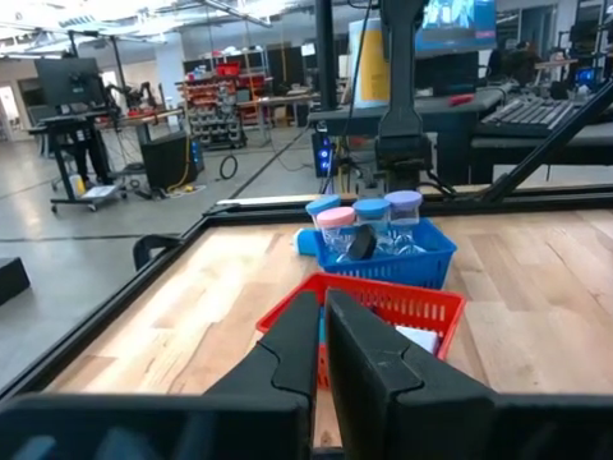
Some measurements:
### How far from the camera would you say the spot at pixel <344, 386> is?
The depth is 0.3 feet.

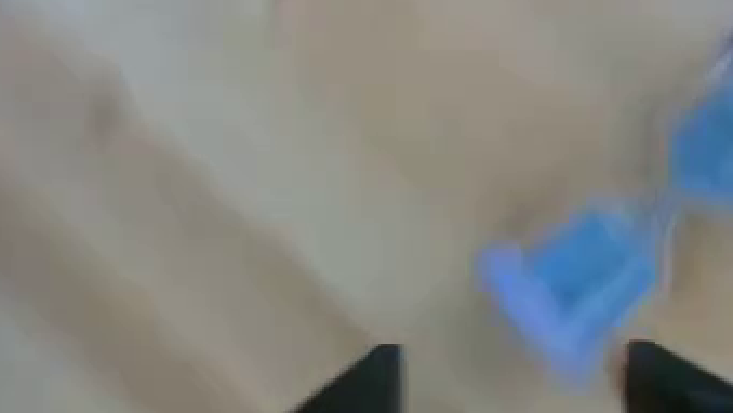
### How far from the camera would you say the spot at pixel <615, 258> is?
The depth is 0.6 feet.

